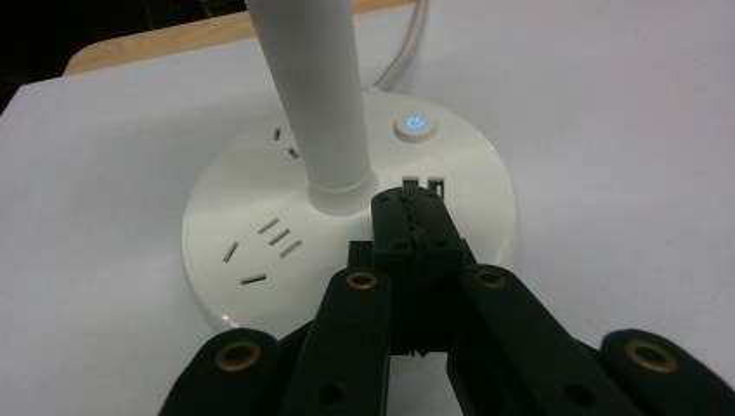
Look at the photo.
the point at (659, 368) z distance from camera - 0.052 metres
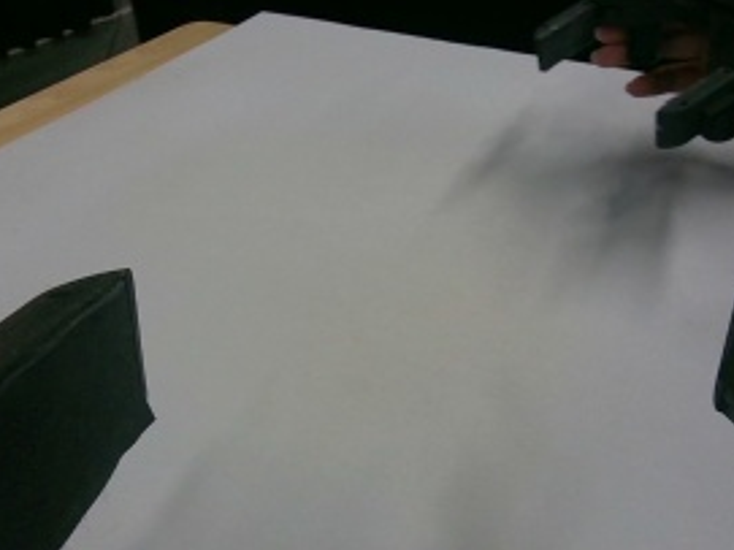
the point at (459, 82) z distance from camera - 0.513 metres
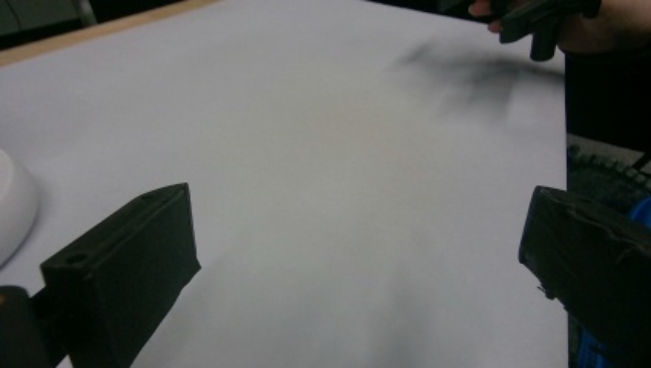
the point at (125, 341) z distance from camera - 0.065 metres
